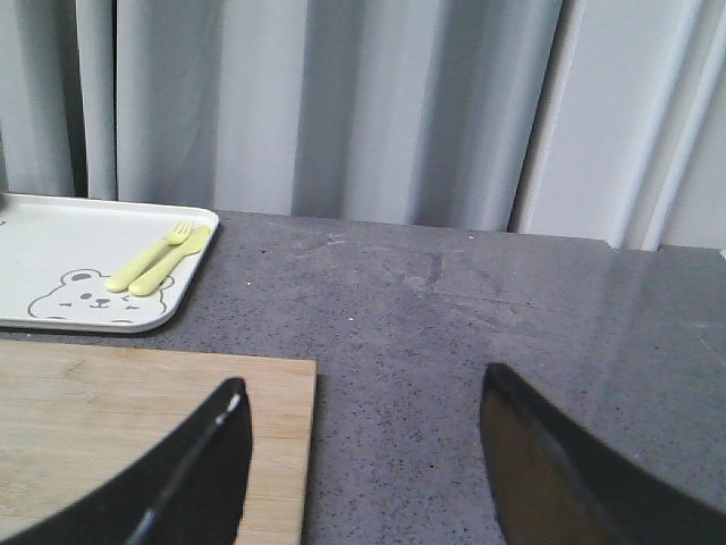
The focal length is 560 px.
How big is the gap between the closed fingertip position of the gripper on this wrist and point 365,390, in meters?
0.331

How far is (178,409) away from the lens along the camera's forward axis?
379 mm

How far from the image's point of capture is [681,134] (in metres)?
0.685

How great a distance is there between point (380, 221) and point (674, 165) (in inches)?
14.68

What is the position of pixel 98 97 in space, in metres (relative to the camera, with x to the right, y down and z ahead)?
(-0.316, -0.196, 0.681)

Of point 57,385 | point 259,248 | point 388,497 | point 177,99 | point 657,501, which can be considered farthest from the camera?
point 177,99

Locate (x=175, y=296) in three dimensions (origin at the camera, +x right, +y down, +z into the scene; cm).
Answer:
(-17.3, 3.5, 52.7)

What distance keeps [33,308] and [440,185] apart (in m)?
0.497

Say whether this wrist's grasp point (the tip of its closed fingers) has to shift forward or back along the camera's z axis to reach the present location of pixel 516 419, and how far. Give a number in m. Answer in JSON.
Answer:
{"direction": "back", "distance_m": 0.026}

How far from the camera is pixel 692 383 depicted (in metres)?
0.491

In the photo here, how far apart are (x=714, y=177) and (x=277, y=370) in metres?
0.632

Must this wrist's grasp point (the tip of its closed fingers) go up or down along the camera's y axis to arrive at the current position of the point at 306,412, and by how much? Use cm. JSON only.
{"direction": "down", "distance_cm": 7.4}

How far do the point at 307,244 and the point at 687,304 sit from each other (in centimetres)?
43.4

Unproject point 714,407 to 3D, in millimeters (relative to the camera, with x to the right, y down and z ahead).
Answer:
(292, 122, 464)

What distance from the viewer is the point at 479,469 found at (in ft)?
1.244

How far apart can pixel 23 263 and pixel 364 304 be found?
339 millimetres

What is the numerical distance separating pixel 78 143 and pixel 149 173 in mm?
96

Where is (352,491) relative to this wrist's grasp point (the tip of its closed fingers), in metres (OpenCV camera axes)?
(-0.007, 0.113, 0.235)

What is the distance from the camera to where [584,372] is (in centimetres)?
49.1

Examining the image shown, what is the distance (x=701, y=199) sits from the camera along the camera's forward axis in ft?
2.432

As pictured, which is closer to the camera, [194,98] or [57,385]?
[57,385]

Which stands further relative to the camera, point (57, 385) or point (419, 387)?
point (419, 387)

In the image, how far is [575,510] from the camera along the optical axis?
2.66 inches

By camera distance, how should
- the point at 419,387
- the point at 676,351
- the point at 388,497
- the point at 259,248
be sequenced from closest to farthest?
1. the point at 388,497
2. the point at 419,387
3. the point at 676,351
4. the point at 259,248

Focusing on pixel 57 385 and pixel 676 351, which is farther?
pixel 676 351

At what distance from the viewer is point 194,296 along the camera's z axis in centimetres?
54.0

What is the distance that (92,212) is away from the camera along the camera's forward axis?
0.679m
